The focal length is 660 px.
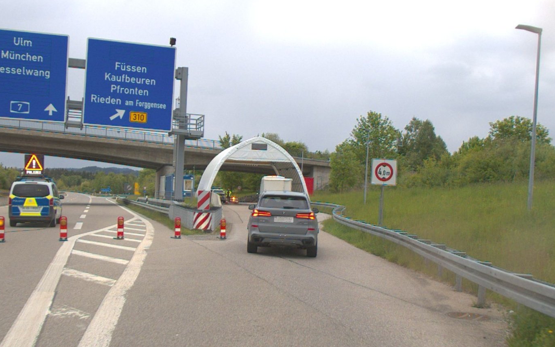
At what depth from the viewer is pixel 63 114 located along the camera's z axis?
127ft

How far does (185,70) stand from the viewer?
42.1 metres

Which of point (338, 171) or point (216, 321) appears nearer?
point (216, 321)

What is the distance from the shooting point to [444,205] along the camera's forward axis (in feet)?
94.2

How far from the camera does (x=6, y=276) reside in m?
11.5

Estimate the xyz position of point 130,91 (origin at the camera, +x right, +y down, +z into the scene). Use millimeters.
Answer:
(-8949, -4779, 39813)

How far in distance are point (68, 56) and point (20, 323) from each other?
3384 centimetres

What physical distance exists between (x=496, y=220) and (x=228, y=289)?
12.7 m

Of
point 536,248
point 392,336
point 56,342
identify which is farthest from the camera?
point 536,248

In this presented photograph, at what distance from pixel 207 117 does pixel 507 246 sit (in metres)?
25.7

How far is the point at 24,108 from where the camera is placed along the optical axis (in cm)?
3811

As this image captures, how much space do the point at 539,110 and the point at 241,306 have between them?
16.1m

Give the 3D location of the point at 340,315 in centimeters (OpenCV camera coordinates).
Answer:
(84, 180, 873)

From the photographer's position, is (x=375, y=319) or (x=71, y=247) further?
(x=71, y=247)

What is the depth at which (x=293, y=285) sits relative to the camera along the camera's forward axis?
1172cm

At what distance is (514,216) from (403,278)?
8.83m

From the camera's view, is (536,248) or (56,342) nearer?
(56,342)

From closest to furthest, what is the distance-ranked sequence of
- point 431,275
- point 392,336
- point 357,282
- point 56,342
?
point 56,342
point 392,336
point 357,282
point 431,275

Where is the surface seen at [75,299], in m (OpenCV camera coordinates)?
(-2.89, 1.71, 9.21)

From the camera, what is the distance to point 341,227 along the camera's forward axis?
29.4 m

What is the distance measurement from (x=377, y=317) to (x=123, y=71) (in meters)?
33.7

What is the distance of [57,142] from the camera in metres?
74.2

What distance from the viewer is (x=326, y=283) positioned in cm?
1232
